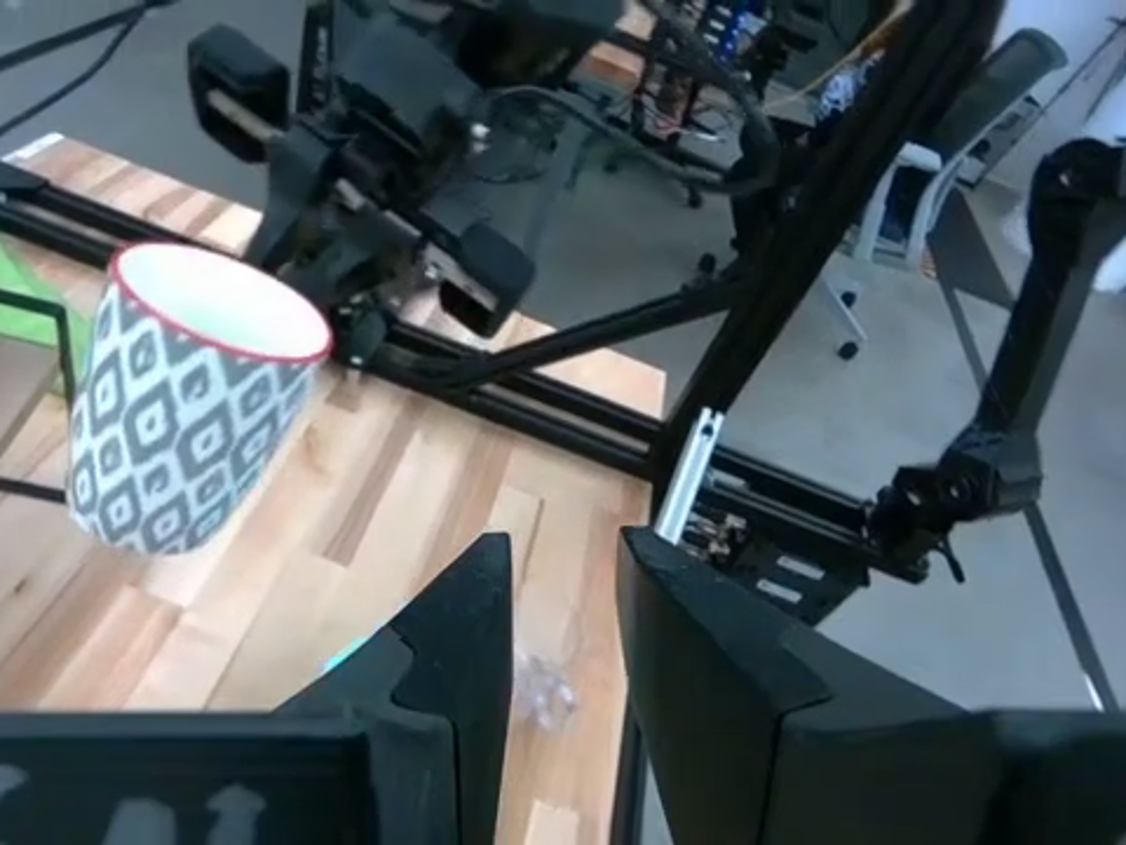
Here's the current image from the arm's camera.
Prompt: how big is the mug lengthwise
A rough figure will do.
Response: 13 centimeters

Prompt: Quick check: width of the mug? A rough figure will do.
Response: 8 centimeters

